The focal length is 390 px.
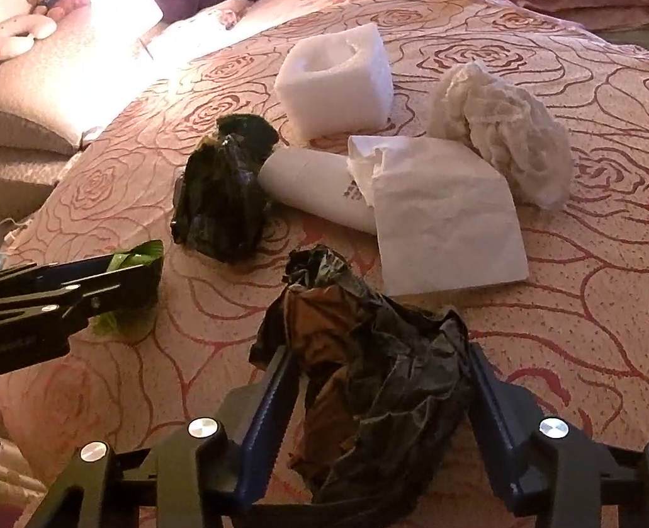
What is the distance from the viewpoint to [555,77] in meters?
0.214

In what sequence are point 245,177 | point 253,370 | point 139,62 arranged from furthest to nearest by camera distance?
point 139,62 > point 245,177 > point 253,370

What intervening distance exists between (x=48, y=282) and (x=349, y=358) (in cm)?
19.5

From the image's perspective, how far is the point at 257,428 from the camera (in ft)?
0.267

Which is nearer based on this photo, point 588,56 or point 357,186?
point 357,186

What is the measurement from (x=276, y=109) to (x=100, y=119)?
0.969 meters

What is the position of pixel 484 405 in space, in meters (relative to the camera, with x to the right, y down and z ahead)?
(0.038, 0.035, 0.084)

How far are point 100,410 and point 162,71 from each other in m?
1.132

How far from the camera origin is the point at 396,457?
0.085m

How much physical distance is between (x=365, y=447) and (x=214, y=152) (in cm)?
15.7

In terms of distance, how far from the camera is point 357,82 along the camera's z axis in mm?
204

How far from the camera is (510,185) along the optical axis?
0.160 metres

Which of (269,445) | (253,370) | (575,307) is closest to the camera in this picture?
(269,445)

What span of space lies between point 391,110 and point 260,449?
0.218m

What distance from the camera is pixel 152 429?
0.160 meters

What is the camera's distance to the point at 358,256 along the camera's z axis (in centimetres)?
17.8

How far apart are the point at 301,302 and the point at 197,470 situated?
57 millimetres

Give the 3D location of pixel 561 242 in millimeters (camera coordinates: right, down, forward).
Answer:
(103, -10, 147)

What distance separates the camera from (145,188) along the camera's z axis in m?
0.286

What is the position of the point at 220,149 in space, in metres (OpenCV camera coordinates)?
(-0.054, -0.057, 0.188)

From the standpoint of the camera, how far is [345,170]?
183 millimetres

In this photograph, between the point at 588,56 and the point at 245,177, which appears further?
the point at 588,56

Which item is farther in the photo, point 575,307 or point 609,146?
point 609,146
